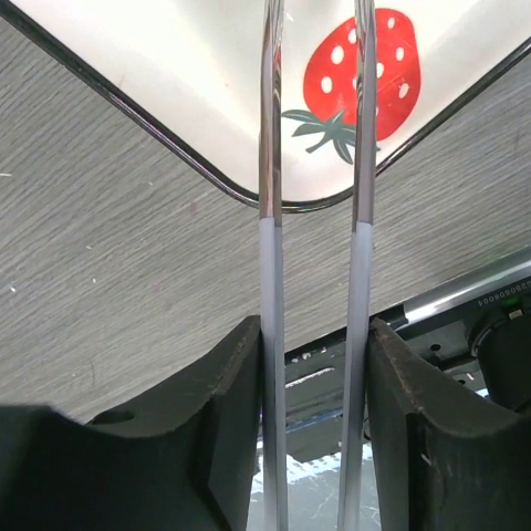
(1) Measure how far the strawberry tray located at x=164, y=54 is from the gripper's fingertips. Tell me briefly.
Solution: Distance from the fingertips to the strawberry tray: 12.3 centimetres.
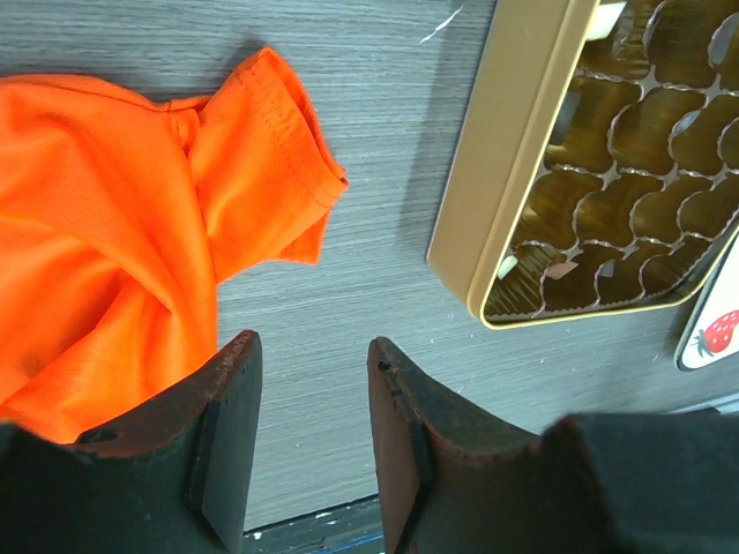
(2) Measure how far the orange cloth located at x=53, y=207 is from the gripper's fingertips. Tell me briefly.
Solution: Distance from the fingertips to the orange cloth: 11.8 centimetres.
